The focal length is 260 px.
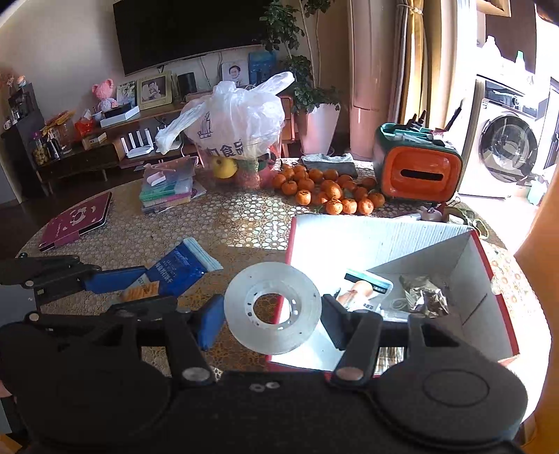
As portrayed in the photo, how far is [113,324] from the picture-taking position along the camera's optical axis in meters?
0.074

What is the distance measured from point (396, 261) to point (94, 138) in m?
2.229

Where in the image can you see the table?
(245, 224)

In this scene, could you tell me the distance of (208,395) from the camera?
49mm

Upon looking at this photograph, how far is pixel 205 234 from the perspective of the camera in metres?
0.503

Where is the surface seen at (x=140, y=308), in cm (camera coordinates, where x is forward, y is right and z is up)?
(15.2, -8.9, -4.6)

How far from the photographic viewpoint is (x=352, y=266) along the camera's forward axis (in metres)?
0.390

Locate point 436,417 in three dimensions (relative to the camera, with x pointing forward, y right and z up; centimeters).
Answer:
(3.6, 3.3, -3.7)

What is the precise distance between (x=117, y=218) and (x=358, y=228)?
569 millimetres

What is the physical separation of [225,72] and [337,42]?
2.711 feet

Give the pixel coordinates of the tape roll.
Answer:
[273, 307]

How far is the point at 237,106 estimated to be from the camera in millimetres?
463

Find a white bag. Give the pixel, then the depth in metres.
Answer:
(238,119), 0.468 metres

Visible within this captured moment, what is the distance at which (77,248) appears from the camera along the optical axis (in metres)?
0.509

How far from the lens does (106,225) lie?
564 millimetres

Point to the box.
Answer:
[486,287]

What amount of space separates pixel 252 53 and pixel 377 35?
2.893 feet

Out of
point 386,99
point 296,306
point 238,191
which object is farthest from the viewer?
point 386,99

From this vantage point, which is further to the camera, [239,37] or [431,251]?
[239,37]

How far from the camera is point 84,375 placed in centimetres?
4.5

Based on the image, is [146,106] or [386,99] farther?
[146,106]
